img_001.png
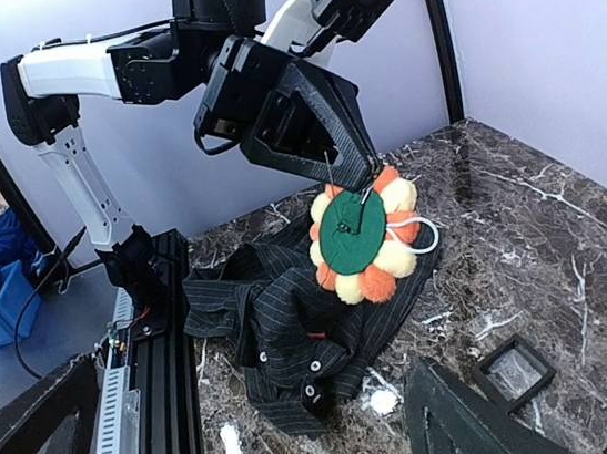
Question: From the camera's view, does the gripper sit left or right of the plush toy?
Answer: left

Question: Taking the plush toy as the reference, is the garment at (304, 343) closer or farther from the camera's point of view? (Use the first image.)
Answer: farther

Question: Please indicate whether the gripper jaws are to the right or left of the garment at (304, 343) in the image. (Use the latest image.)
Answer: left

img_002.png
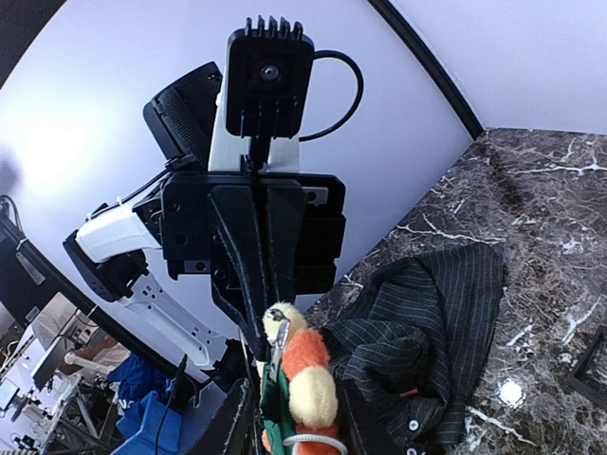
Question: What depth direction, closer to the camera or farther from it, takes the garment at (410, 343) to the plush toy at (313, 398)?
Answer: closer

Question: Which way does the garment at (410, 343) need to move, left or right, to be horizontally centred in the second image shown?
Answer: left

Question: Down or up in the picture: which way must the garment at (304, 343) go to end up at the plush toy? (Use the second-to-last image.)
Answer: up

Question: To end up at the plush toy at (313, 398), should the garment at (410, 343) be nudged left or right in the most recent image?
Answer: left

